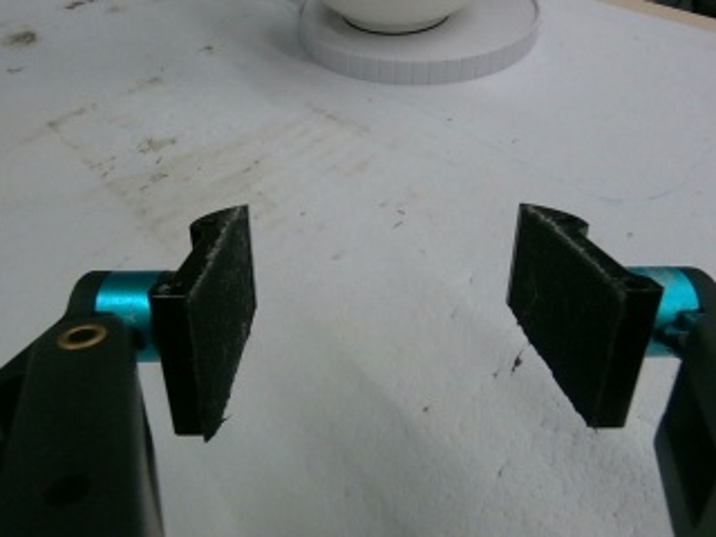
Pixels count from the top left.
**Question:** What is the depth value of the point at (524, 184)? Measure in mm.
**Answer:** around 231 millimeters

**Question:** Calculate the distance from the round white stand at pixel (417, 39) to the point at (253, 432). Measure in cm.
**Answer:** around 25.8 centimeters

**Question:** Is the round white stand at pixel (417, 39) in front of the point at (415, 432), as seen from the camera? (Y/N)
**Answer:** N

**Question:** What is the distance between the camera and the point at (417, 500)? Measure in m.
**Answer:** around 0.142 meters

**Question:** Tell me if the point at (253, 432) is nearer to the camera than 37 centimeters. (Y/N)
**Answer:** Y

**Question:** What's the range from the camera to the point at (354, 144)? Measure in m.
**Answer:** around 0.259 meters

